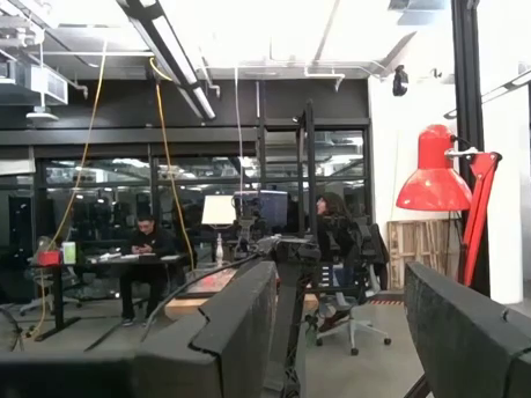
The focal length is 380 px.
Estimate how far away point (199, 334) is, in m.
0.064
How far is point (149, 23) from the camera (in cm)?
225.7
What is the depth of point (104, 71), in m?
4.743
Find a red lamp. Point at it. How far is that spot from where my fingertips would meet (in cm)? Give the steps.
Where the fingertips would meet: pixel (342, 277), depth ~ 11.0 cm
Red lamp: pixel (435, 191), depth ~ 58.2 cm
Forward = object depth - fingertip depth = 58.2 - 11.0 = 47.2 cm
Right of the fingertips ~ 18.8 cm
Down from the fingertips ~ -5.1 cm
Straight-line distance = sqrt(forward**2 + right**2 + down**2) = sqrt(47.2**2 + 18.8**2 + (-5.1)**2) = 51.1 cm
